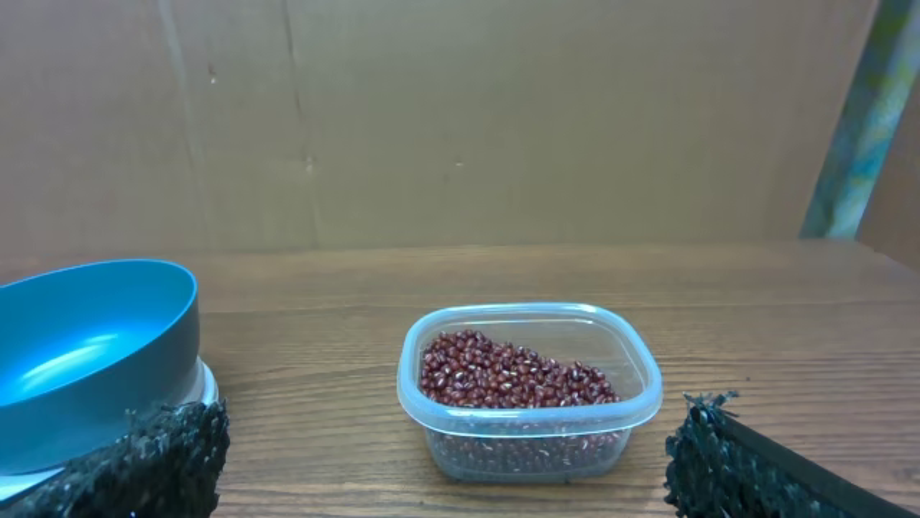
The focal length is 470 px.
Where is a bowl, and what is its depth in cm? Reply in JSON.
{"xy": [493, 445], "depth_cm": 26.6}
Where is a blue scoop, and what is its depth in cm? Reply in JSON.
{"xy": [101, 317], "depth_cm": 36.2}
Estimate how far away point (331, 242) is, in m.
0.634
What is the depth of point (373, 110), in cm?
56.4
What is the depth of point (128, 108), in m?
0.560
